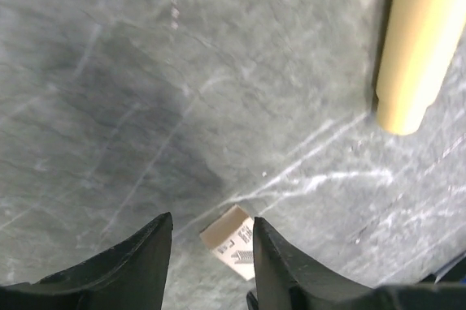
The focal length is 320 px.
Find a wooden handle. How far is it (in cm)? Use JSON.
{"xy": [417, 60], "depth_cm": 15.2}
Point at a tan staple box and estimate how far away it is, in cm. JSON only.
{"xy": [230, 245], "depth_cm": 19.1}
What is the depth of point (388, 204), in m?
0.29
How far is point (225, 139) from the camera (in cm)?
16.2
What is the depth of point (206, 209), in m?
0.18
